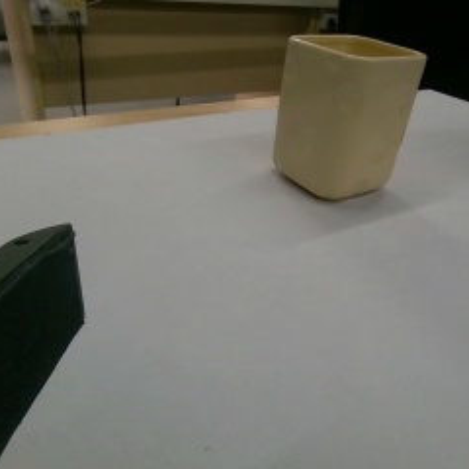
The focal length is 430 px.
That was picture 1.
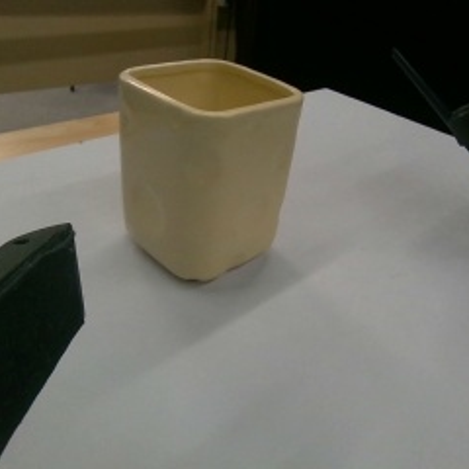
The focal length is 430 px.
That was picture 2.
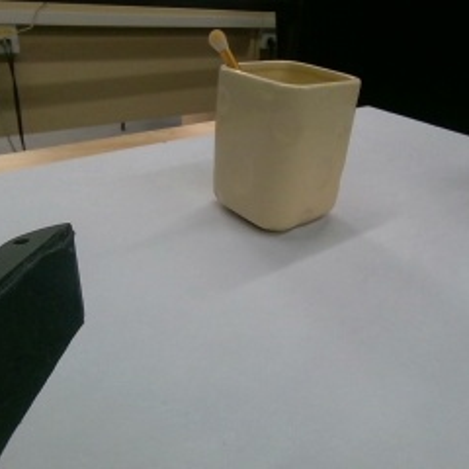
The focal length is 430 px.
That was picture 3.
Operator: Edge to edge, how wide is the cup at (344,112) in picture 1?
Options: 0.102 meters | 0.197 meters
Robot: 0.102 meters
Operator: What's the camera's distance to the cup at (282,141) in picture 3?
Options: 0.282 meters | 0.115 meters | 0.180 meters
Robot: 0.282 meters
